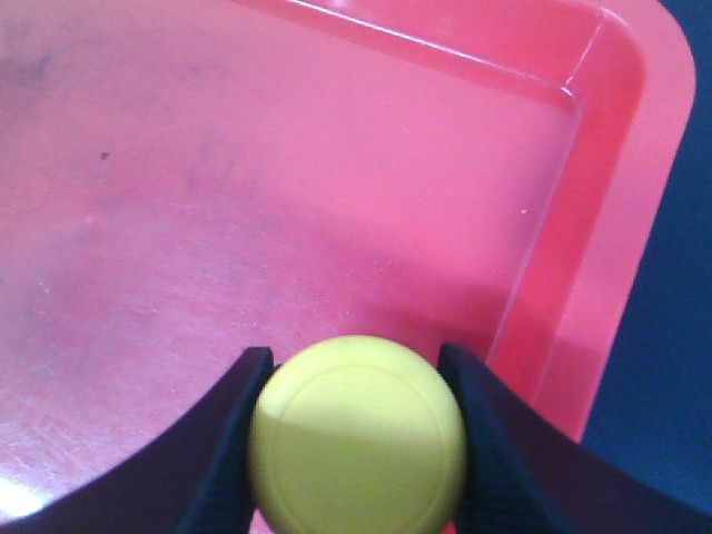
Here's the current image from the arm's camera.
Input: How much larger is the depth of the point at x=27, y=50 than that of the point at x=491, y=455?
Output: 5.9 inches
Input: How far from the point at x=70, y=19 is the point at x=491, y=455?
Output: 9.6 inches
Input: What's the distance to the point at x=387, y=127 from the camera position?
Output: 8.2 inches
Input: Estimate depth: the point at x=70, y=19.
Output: 9.3 inches
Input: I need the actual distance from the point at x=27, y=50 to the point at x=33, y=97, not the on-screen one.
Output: 0.9 inches
